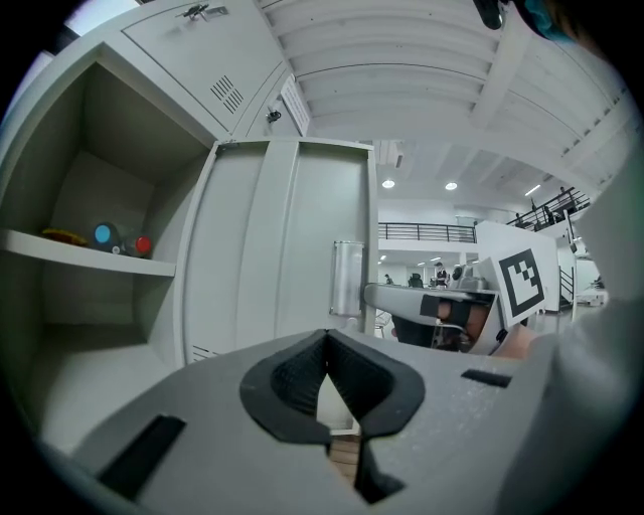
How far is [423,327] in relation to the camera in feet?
0.482

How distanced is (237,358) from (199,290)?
5.79 inches

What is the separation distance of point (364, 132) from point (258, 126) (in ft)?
4.941

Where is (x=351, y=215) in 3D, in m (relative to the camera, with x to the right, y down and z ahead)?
(0.034, -0.049, 0.180)

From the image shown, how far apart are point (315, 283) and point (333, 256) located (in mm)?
36

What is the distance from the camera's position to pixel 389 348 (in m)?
0.074

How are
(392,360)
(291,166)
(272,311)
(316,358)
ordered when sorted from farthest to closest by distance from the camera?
1. (291,166)
2. (272,311)
3. (316,358)
4. (392,360)

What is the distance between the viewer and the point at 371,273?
0.168 metres

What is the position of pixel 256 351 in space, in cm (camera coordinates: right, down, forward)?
(-3.7, 5.3, 7.2)

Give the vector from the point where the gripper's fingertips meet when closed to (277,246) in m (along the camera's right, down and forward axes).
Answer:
(-0.059, -0.063, 0.053)

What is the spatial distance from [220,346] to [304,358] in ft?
0.496

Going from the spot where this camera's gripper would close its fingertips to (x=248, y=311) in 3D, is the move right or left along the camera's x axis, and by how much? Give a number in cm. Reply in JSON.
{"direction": "left", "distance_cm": 9.1}

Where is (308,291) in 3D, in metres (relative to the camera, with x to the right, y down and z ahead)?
(-0.017, 0.039, 0.164)

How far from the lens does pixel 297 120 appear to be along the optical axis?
16.69 inches

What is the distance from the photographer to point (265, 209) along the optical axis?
16.7 centimetres

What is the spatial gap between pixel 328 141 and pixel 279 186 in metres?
0.100

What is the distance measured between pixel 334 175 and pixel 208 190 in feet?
0.590

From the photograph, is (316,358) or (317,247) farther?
(317,247)

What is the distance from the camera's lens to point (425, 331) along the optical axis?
0.145 metres

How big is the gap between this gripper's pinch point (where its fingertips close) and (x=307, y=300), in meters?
0.058

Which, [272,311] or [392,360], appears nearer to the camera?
[392,360]

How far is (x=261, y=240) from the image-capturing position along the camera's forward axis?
0.162 meters

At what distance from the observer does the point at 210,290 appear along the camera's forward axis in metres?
0.159

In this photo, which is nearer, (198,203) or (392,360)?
(392,360)

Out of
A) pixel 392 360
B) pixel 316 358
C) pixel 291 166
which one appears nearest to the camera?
pixel 392 360

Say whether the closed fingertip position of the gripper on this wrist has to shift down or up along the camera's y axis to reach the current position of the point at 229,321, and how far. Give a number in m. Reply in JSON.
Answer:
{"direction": "down", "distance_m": 0.025}

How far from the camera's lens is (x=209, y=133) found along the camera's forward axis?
0.550 ft
